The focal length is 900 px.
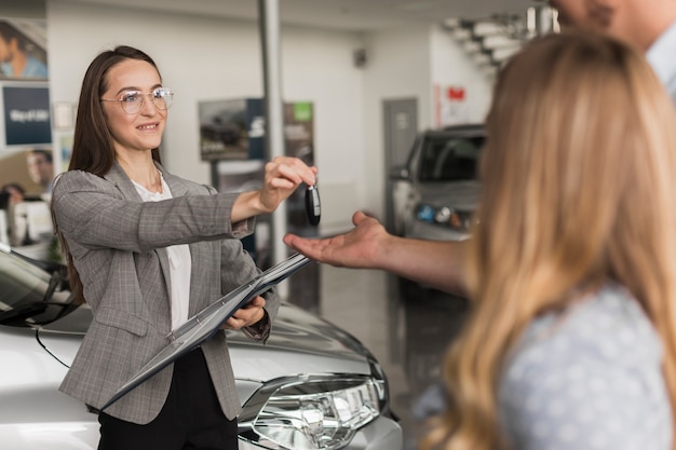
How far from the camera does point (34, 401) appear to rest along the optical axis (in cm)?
242

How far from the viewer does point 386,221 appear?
14453mm

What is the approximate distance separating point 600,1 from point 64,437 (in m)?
1.77

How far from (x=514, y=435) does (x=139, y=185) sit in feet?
4.71

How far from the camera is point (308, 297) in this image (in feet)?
29.9

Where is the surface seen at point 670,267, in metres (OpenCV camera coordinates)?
(0.39, 0.05, 1.05)

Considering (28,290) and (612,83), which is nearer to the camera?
(612,83)

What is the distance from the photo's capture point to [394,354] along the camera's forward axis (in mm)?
6617

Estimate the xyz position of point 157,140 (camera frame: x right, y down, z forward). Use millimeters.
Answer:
(-448, -209, 2232)

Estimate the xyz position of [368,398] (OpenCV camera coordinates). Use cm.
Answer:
(10, 59, 304)

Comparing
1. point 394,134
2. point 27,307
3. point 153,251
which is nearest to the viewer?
point 153,251

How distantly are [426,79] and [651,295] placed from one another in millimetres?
12865

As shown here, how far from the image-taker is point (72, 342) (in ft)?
8.36

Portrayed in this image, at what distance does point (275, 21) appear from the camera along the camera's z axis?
7945mm

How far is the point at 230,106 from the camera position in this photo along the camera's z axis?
10.3 metres

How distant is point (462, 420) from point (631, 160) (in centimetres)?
36

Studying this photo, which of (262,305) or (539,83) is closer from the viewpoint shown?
(539,83)

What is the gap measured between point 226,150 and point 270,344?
7440 millimetres

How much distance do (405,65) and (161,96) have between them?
11941 millimetres

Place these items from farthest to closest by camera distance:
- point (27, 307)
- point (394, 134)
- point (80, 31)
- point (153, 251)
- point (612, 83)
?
point (394, 134)
point (80, 31)
point (27, 307)
point (153, 251)
point (612, 83)

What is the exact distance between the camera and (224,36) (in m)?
11.9

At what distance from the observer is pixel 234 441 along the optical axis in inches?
91.3

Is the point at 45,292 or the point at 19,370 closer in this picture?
the point at 19,370
